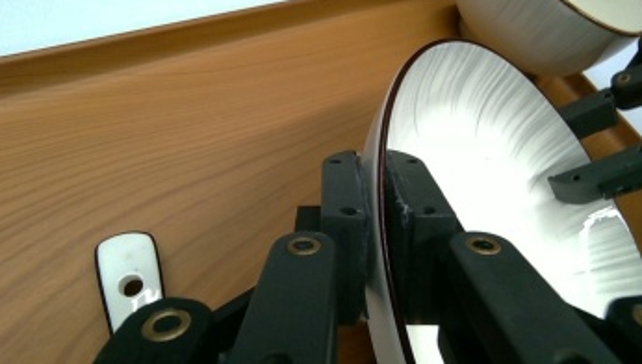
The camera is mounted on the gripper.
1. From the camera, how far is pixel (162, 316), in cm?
It's roughly 6.2 cm from the lens.
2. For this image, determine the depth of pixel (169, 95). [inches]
Estimated at 6.5 in.
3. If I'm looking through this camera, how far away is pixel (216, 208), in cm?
Around 14.8 cm.
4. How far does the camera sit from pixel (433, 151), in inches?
Maybe 7.0 in.
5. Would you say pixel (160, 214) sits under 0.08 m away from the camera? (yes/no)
no
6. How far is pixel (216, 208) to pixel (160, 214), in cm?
Roughly 1.9 cm in a straight line.
